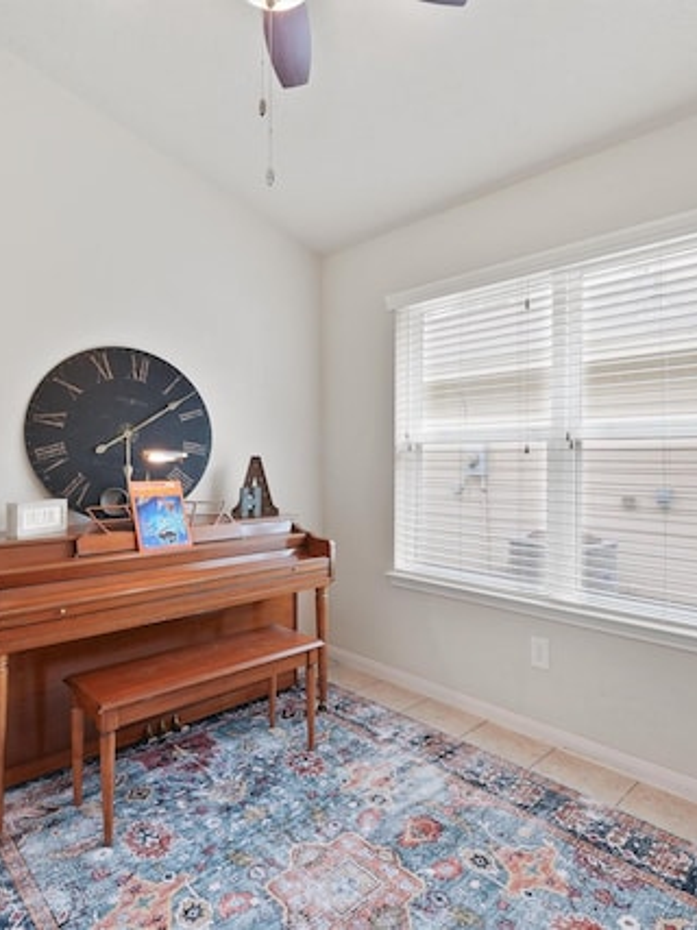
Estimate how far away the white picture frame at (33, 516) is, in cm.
226.0
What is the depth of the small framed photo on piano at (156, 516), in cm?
247.7
